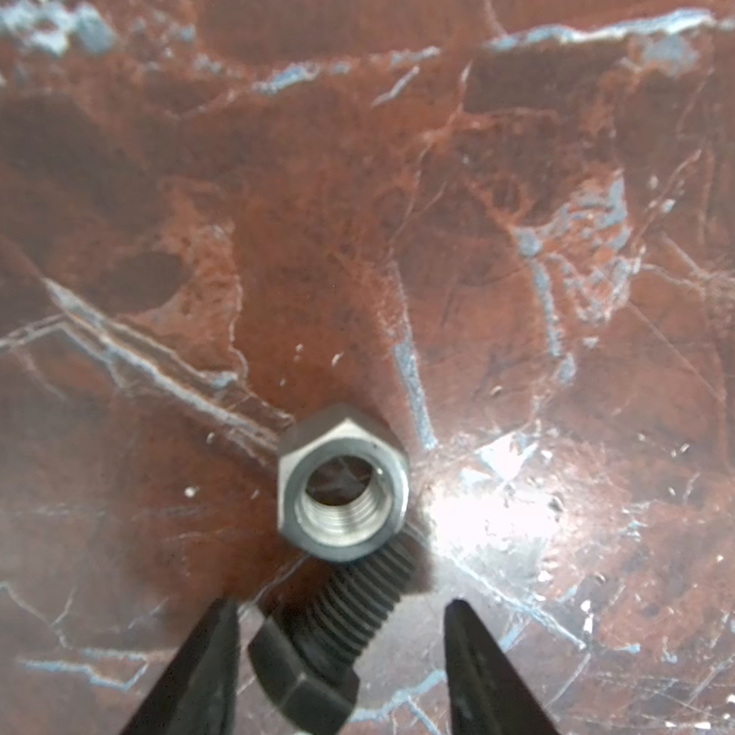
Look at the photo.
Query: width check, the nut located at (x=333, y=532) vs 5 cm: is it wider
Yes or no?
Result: No
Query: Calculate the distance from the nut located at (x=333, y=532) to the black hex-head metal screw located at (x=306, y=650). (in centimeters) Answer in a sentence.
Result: The nut located at (x=333, y=532) and the black hex-head metal screw located at (x=306, y=650) are 2.0 cm apart.
